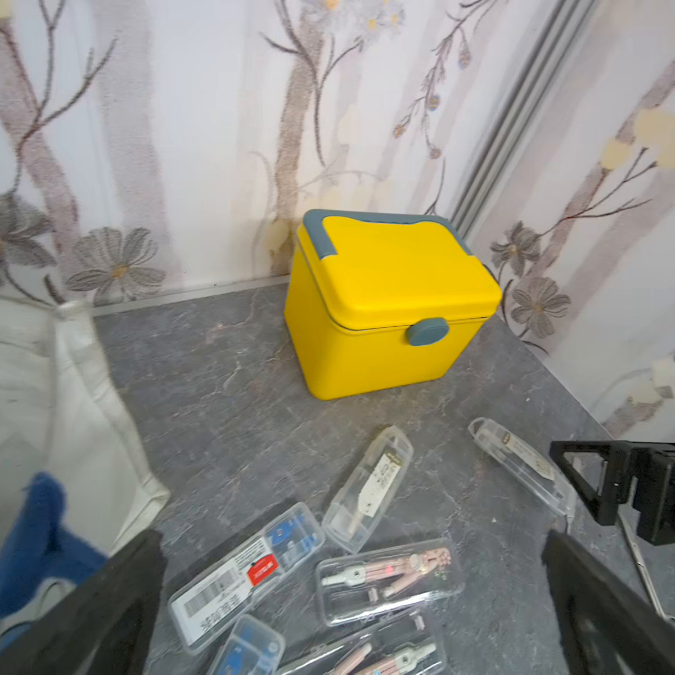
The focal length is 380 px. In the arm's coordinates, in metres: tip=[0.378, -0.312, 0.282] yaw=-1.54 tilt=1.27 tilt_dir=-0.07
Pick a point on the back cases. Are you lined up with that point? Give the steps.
Back cases: at (248, 573)
Where the gripper would land if lowered straight down: (240, 671)
Offset right in the image: about -0.006 m (measured parallel to the ground, though from here the point appears right of the landing spot)
Offset up in the image: about 0.054 m
Image right, in the arm's axes = (cos(yaw), sin(yaw)) = (cos(-1.54), sin(-1.54)) = (0.031, -1.000)
Image up, in the arm's axes = (-sin(yaw), cos(yaw)) = (1.000, 0.031)
Move = offset right * image right + offset up * image up = -0.006 * (0.031, -1.000) + 0.054 * (1.000, 0.031) = (0.054, 0.008) m
Goal = tip + move = (0.378, -0.312) + (0.054, 0.008) = (0.432, -0.304) m
Length of the move = sqrt(0.054^2 + 0.008^2) = 0.055 m
Lined up (within 0.02 m)? 0.055 >= 0.02, so no
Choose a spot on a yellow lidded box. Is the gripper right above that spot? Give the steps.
Yellow lidded box: at (390, 305)
Where the gripper would land if lowered straight down: (240, 671)
Offset right in the image: about 0.073 m
Offset up in the image: about 0.234 m
Image right, in the arm's axes = (cos(yaw), sin(yaw)) = (cos(-1.54), sin(-1.54)) = (0.031, -1.000)
Image up, in the arm's axes = (-sin(yaw), cos(yaw)) = (1.000, 0.031)
Move = offset right * image right + offset up * image up = 0.073 * (0.031, -1.000) + 0.234 * (1.000, 0.031) = (0.236, -0.066) m
Goal = tip + move = (0.378, -0.312) + (0.236, -0.066) = (0.614, -0.378) m
Length of the move = sqrt(0.236^2 + (-0.066)^2) = 0.245 m
Lined up (within 0.02 m)? 0.245 >= 0.02, so no
